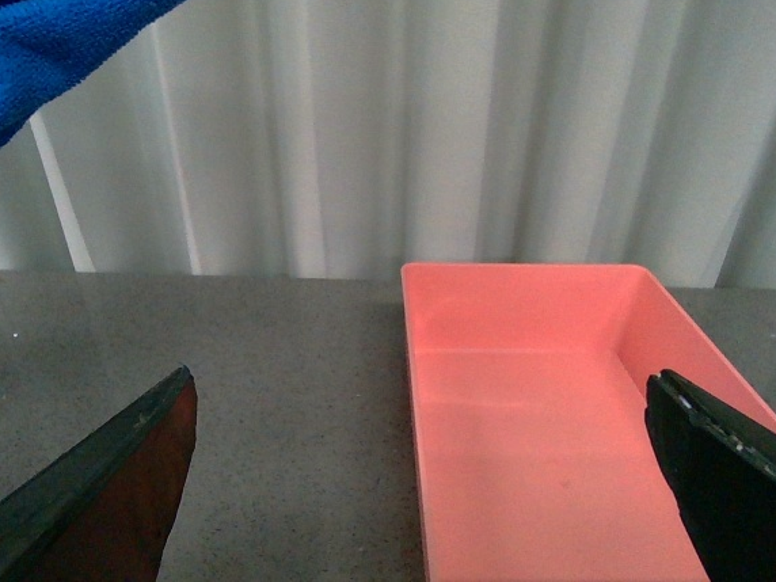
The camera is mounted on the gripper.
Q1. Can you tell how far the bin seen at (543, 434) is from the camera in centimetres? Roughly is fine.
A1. About 48 cm from the camera.

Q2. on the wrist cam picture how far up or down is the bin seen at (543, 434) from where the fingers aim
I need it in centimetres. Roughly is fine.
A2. Roughly 30 cm down.

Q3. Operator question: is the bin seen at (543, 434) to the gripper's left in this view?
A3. No

